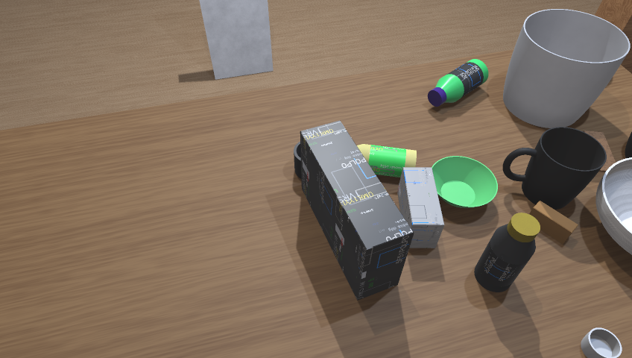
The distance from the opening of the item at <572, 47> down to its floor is 129 mm.
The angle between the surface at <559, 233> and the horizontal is 90 deg.
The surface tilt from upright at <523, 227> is 90 deg.
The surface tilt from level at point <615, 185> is 50 deg.
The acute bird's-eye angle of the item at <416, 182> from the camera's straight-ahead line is 0 deg.
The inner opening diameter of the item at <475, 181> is 91 mm.
